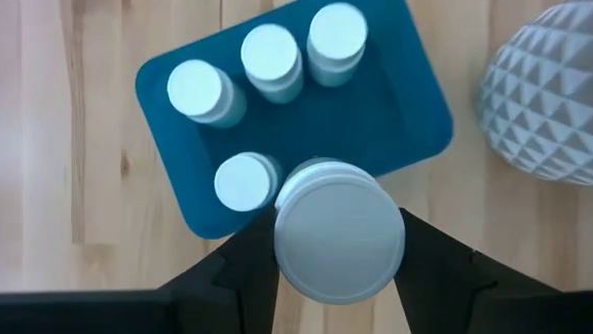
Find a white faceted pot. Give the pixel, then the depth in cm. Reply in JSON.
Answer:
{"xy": [563, 89], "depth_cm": 16.7}

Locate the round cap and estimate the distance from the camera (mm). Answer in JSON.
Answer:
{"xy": [339, 232], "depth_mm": 91}

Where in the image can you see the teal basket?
(404, 99)

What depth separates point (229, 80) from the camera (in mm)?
230

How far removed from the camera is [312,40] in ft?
0.682

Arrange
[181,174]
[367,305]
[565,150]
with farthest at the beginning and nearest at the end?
[367,305], [181,174], [565,150]

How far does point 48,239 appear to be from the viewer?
295 mm

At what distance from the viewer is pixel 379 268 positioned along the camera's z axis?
9.1 centimetres

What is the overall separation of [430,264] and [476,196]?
0.761 feet

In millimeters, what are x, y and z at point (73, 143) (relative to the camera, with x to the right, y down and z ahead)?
(-194, -21, 292)

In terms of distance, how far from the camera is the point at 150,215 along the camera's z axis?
0.290 metres

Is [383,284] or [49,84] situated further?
[49,84]

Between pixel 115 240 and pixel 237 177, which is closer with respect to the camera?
pixel 237 177

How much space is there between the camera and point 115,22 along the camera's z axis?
28.7cm

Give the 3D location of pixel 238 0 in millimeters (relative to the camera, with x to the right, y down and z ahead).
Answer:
(-49, -141, 281)

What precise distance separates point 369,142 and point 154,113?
16.6 cm

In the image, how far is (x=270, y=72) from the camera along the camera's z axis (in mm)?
209

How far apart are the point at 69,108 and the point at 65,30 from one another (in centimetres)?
6.8

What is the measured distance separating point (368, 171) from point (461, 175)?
7.8cm

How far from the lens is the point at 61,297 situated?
36 millimetres
